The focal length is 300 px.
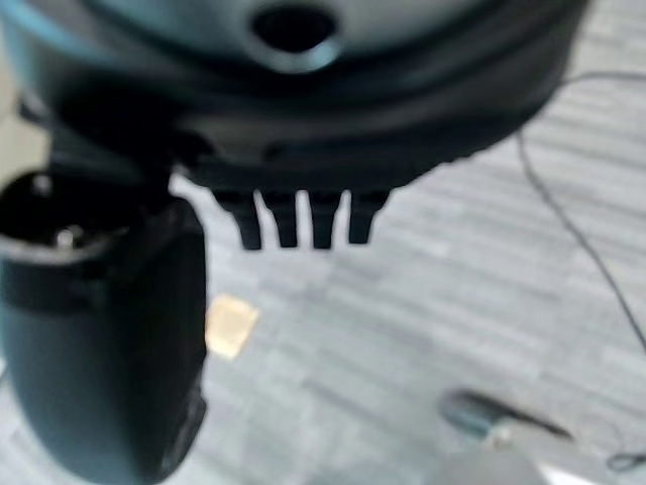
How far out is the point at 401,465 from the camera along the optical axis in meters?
0.543

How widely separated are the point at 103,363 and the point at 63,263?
0.077 ft

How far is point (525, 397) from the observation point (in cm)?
53.2

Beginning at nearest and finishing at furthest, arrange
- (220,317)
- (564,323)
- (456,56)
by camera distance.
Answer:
(456,56) < (564,323) < (220,317)

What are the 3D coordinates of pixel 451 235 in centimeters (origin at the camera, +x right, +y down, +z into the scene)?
(28.0, -3.7, 65.8)

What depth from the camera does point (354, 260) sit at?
27.21 inches

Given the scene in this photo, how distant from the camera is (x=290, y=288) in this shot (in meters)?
0.708

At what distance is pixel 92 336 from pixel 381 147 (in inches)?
2.81

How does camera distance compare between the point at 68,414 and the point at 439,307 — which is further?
the point at 439,307

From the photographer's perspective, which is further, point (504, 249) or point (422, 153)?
point (504, 249)

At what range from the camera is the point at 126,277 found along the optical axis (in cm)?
6.4

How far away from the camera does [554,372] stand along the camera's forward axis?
535 mm

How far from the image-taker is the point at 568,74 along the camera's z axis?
703mm

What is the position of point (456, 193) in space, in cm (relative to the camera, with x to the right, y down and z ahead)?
(30.2, -13.4, 68.6)

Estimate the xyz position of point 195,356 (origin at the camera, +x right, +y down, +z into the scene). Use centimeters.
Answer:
(-3.6, 2.9, 8.7)

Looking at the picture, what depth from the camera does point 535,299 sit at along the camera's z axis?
58.2 cm

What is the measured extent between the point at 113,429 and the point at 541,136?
2.844 ft

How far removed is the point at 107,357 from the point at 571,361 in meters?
0.696

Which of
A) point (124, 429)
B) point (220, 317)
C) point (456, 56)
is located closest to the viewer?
point (456, 56)

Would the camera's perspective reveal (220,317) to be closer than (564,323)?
No

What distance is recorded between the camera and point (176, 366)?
81 mm

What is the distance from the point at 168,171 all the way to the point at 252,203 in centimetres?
5.0

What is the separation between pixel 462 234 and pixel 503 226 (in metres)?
0.081
